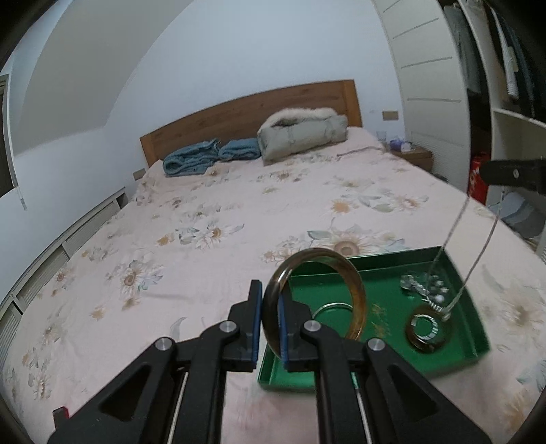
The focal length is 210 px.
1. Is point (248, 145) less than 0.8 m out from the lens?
Nope
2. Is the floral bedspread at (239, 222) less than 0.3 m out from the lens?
Nope
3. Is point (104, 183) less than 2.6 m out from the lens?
Yep
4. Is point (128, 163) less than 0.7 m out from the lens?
Nope
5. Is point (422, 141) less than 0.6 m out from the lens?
Nope
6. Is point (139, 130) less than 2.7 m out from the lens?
Yep
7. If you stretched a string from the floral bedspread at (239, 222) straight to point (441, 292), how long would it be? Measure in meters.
About 0.54 m
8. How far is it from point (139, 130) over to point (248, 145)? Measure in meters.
About 1.14 m
